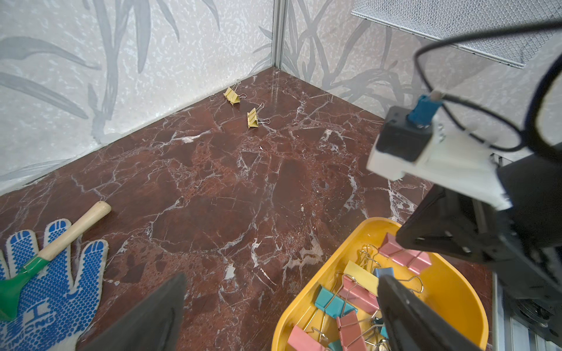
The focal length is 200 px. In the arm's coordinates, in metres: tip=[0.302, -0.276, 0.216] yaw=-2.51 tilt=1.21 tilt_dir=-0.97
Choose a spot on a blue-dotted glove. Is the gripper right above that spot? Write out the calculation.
Blue-dotted glove: at (51, 292)
Going straight down, the gripper lands at: (264, 335)
Offset right in the image ≈ -0.270 m
Offset up in the image ≈ 0.037 m
Image right, in the arm's axes = (cos(yaw), sin(yaw)) = (cos(-2.51), sin(-2.51)) = (-0.807, -0.590)
Image up, in the arm's axes = (-sin(yaw), cos(yaw)) = (0.590, -0.807)
Move = offset right × image right + offset up × image up = -0.270 × (-0.807, -0.590) + 0.037 × (0.590, -0.807) = (0.240, 0.129) m
Goal = tip + move = (0.302, -0.276) + (0.240, 0.129) = (0.542, -0.147) m
Length of the move = √(0.240² + 0.129²) = 0.272 m
Lined up (within 0.02 m)? 0.272 ≥ 0.02, so no
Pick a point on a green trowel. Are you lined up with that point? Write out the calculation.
Green trowel: at (61, 240)
Going straight down, the gripper lands at: (264, 335)
Offset right in the image ≈ -0.289 m
Offset up in the image ≈ 0.094 m
Image right, in the arm's axes = (cos(yaw), sin(yaw)) = (cos(-2.51), sin(-2.51)) = (-0.807, -0.590)
Image up, in the arm's axes = (-sin(yaw), cos(yaw)) = (0.590, -0.807)
Move = offset right × image right + offset up × image up = -0.289 × (-0.807, -0.590) + 0.094 × (0.590, -0.807) = (0.289, 0.095) m
Goal = tip + move = (0.302, -0.276) + (0.289, 0.095) = (0.591, -0.181) m
Length of the move = √(0.289² + 0.095²) = 0.304 m
Lined up (within 0.02 m)? 0.304 ≥ 0.02, so no
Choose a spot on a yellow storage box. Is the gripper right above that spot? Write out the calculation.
Yellow storage box: at (455, 292)
Going straight down, the gripper lands at: (264, 335)
Offset right in the image ≈ 0.244 m
Offset up in the image ≈ 0.039 m
Image right, in the arm's axes = (cos(yaw), sin(yaw)) = (cos(-2.51), sin(-2.51)) = (-0.807, -0.590)
Image up, in the arm's axes = (-sin(yaw), cos(yaw)) = (0.590, -0.807)
Move = offset right × image right + offset up × image up = 0.244 × (-0.807, -0.590) + 0.039 × (0.590, -0.807) = (-0.174, -0.175) m
Goal = tip + move = (0.302, -0.276) + (-0.174, -0.175) = (0.128, -0.451) m
Length of the move = √((-0.174)² + (-0.175)²) = 0.247 m
Lined up (within 0.02 m)? 0.247 ≥ 0.02, so no
